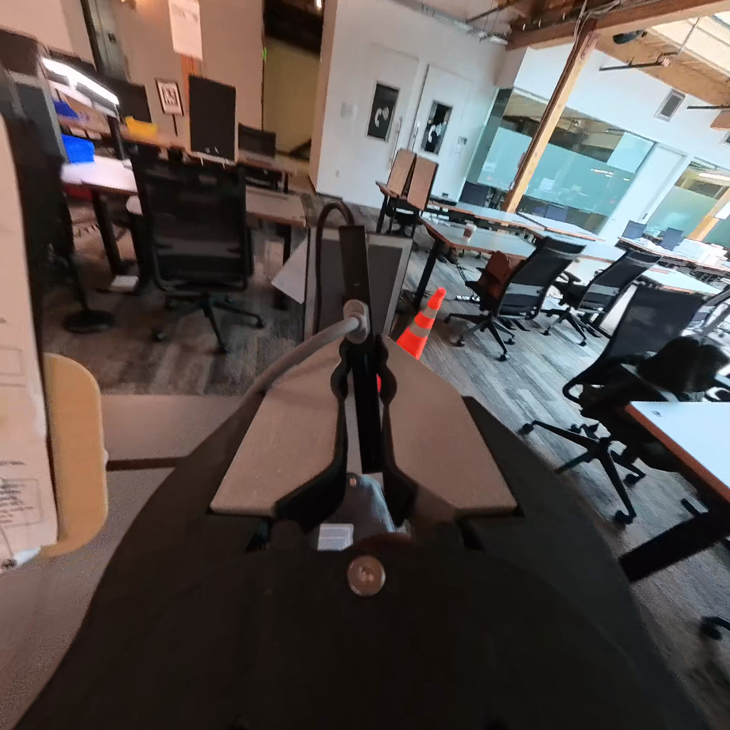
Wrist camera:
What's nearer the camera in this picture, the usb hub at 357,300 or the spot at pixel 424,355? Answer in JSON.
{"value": "usb hub at 357,300"}
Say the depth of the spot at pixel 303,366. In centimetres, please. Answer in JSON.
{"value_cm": 10.8}
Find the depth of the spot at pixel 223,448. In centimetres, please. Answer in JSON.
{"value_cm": 7.7}
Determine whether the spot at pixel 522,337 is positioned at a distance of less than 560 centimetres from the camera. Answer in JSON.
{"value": true}
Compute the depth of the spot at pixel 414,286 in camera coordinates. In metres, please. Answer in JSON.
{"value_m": 3.521}
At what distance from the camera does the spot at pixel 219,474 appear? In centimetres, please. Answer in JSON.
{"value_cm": 7.0}
